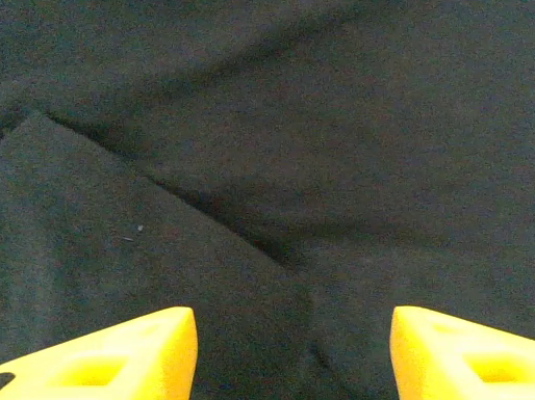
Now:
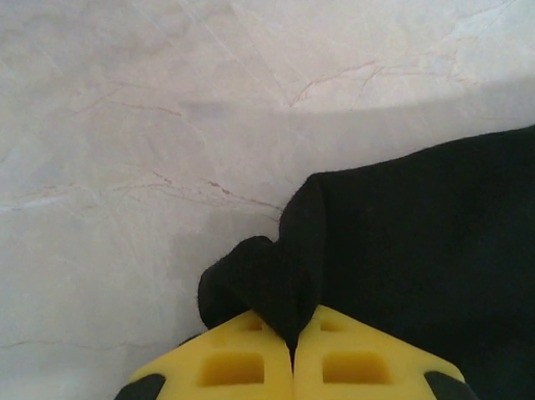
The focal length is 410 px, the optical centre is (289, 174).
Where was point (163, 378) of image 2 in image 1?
on the gripper
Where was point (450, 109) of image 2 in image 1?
out of view
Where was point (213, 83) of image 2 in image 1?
out of view
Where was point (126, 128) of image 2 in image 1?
out of view
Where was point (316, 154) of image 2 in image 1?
out of view
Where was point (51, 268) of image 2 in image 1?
out of view
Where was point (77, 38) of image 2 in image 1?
out of view
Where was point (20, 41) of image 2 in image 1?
out of view
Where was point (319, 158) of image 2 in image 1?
out of view
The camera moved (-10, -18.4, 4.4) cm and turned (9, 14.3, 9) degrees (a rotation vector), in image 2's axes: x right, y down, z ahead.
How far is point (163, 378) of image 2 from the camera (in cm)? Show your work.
Match in image 1: it moves with the camera, so can't triangulate
Depth by eye ~ 6.2 cm
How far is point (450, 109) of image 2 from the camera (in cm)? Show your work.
Match in image 1: out of view, so can't triangulate
Depth by eye ~ 13.4 cm
